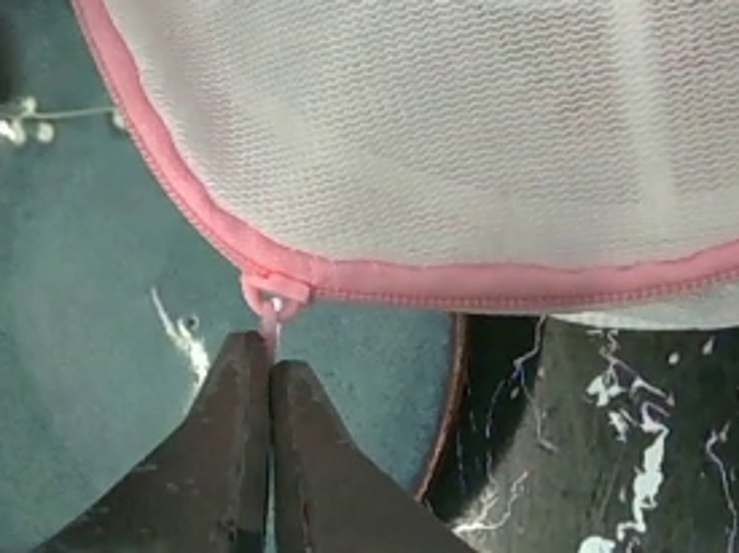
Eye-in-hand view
The spot at (288, 181) appears at a camera distance of 0.136 m.
Comparing the spot at (95, 328) and the spot at (232, 393), the smaller distance from the camera belongs to the spot at (232, 393).
Judging by eye, the spot at (22, 487) is 0.320 m from the camera.
The spot at (323, 465) has a depth from the camera of 0.102 m.
Looking at the spot at (141, 369) and the spot at (554, 530), the one further back is the spot at (141, 369).
